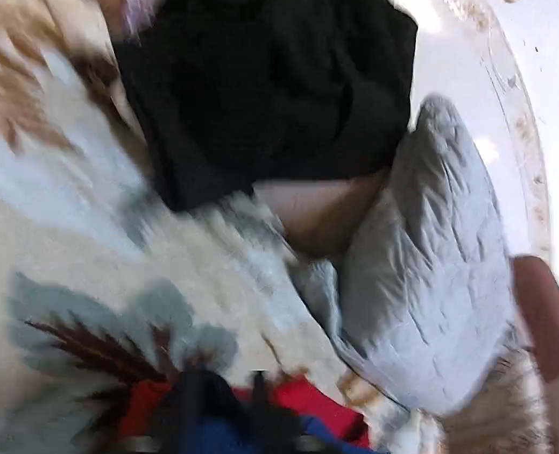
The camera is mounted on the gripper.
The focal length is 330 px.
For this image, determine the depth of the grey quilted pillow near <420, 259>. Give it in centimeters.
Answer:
about 33.8 centimeters
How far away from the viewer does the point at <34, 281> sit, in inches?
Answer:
about 4.7 inches
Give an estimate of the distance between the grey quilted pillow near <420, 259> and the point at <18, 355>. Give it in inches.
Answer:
about 14.0 inches
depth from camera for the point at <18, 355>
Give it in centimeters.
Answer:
about 9.4 centimeters
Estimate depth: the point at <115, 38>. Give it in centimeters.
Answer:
about 23.2 centimeters
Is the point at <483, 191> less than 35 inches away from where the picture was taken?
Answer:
yes
